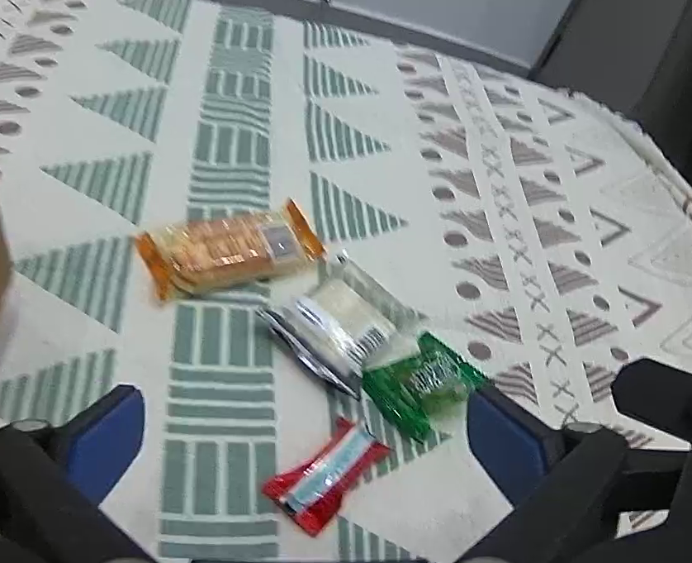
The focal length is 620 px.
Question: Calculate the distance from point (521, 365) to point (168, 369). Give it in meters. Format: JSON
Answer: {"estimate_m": 0.216}

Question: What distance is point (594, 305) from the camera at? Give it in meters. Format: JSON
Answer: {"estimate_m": 0.431}

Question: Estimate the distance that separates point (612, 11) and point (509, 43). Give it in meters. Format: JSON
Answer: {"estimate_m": 0.336}

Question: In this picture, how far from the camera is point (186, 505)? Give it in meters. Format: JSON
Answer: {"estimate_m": 0.254}

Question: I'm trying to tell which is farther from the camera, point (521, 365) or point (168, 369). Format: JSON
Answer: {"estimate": "point (521, 365)"}

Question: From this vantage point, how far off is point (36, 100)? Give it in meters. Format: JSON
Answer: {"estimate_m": 0.385}

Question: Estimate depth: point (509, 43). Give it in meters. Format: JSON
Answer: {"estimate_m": 1.568}

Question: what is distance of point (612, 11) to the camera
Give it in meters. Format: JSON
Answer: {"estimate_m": 1.299}

